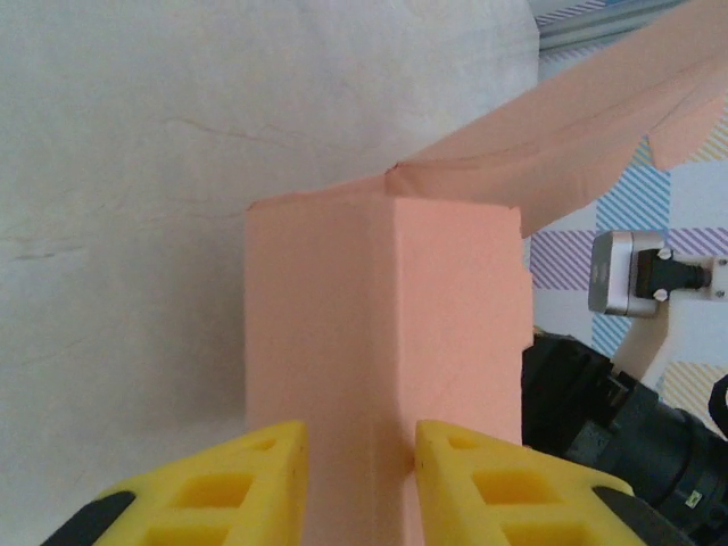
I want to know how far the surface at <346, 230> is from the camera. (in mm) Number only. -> 99
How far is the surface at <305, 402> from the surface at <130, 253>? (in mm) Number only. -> 75
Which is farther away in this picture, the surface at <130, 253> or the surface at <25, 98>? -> surface at <130, 253>
